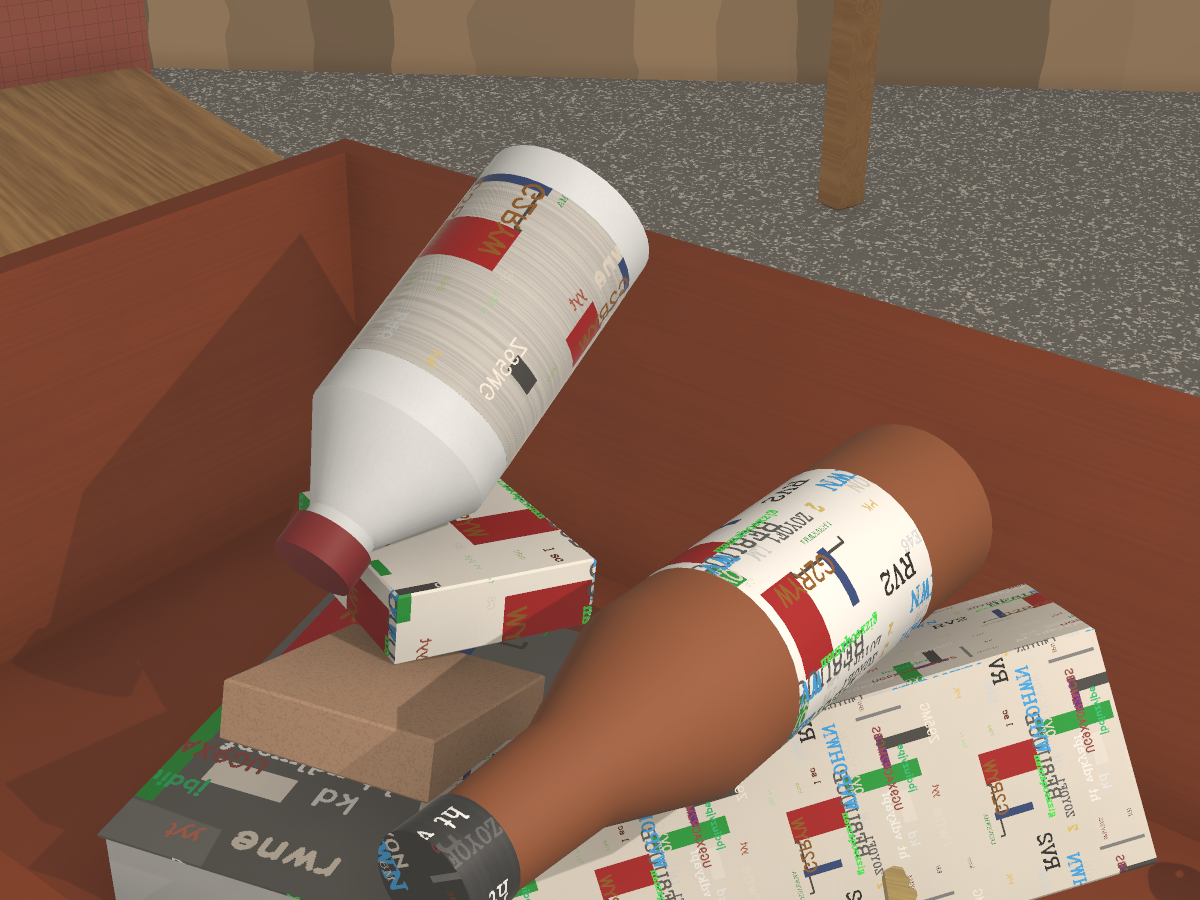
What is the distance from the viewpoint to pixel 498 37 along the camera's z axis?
140.45 inches

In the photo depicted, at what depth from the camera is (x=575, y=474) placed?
0.77 metres

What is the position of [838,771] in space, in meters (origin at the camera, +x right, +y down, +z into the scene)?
(0.069, 0.093, 0.496)

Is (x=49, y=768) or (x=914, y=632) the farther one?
(x=49, y=768)

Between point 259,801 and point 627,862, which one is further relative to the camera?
point 259,801

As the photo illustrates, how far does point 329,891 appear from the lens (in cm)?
55.4

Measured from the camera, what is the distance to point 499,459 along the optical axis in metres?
0.58

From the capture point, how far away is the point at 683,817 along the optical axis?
496 mm

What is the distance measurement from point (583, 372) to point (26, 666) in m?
0.27

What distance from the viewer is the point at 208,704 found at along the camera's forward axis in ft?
2.27

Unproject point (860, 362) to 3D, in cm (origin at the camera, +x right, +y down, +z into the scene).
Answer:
(9.8, -3.3, 64.4)

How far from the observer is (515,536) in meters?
0.61

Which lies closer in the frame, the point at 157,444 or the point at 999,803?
the point at 999,803

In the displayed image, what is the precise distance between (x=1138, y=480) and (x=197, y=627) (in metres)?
0.40

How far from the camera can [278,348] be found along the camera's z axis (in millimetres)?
786

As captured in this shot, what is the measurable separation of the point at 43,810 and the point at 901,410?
353mm

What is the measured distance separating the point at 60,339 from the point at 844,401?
1.027 ft
